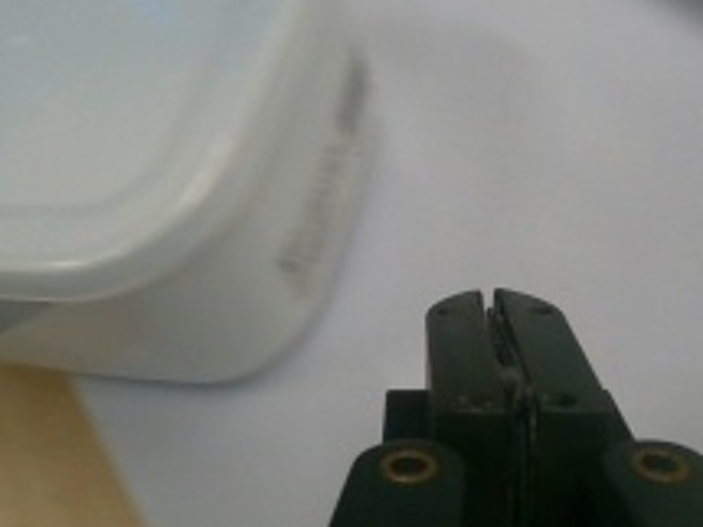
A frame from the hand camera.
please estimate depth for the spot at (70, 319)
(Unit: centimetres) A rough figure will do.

Maybe 15 centimetres.

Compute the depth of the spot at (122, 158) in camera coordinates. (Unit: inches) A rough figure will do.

Looks like 5 inches.

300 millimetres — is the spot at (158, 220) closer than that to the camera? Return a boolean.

True

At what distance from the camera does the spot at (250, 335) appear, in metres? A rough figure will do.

Approximately 0.17 metres.

